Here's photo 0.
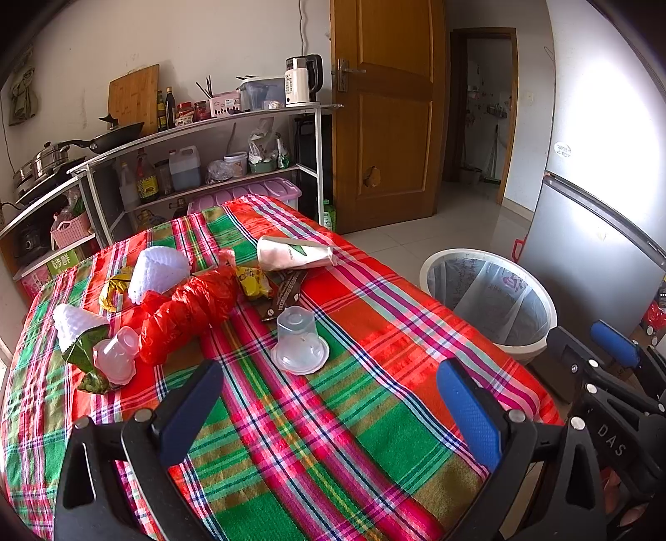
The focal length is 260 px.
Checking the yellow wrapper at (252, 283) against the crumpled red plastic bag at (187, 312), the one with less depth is the crumpled red plastic bag.
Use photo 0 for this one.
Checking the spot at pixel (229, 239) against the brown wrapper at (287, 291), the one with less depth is the brown wrapper at (287, 291).
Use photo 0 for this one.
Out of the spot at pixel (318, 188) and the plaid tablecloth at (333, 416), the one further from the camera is the spot at pixel (318, 188).
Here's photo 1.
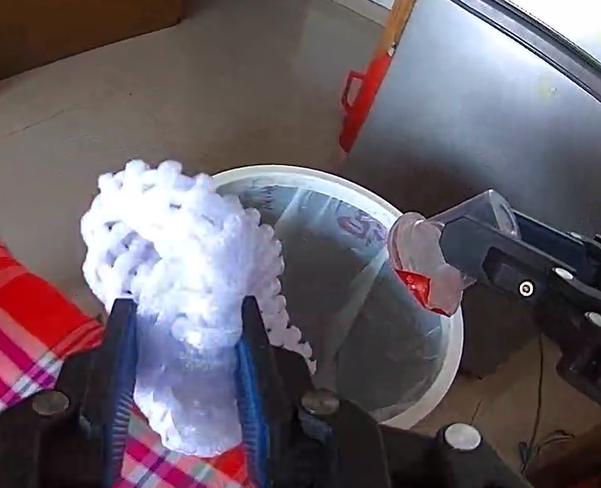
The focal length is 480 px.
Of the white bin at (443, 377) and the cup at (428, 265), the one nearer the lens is the cup.
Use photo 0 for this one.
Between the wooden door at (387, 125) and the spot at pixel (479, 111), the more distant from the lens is the spot at pixel (479, 111).
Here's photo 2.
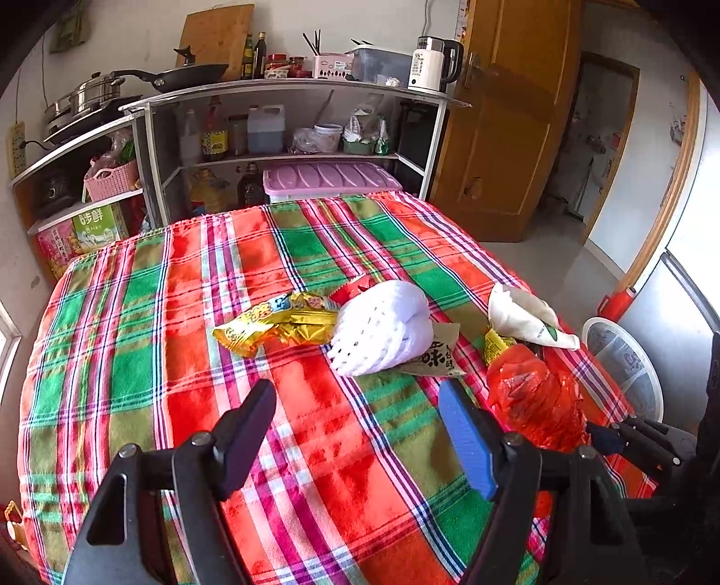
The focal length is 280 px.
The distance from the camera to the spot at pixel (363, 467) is 14 centimetres.
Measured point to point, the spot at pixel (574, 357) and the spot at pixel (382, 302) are 24 centimetres apart.
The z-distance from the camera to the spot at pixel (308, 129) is 97 centimetres.
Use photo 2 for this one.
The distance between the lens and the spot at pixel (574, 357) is 22 centimetres.
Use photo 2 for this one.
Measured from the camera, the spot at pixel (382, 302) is 15 centimetres away.
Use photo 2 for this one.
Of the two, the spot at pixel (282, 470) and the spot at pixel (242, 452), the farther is the spot at pixel (282, 470).
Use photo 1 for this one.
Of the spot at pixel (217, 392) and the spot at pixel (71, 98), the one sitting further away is the spot at pixel (71, 98).
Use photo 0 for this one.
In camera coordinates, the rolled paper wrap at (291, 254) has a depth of 25 centimetres.
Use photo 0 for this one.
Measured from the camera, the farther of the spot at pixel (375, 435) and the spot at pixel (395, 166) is the spot at pixel (395, 166).
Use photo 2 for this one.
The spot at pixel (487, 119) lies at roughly 91 centimetres from the camera.
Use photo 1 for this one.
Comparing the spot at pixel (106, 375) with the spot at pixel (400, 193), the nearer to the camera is the spot at pixel (106, 375).
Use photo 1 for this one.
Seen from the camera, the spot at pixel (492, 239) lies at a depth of 16 centimetres.
